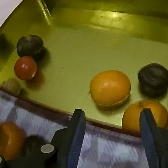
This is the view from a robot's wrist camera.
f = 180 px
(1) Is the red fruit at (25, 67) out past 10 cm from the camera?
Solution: Yes.
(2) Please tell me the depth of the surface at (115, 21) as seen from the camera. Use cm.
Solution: About 25 cm.
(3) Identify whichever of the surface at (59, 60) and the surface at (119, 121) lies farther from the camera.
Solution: The surface at (59, 60).
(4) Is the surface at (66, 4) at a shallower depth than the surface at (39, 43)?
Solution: No.
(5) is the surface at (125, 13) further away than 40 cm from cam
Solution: No.
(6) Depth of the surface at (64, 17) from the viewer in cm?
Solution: About 28 cm.
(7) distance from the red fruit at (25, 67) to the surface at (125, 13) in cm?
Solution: About 16 cm.
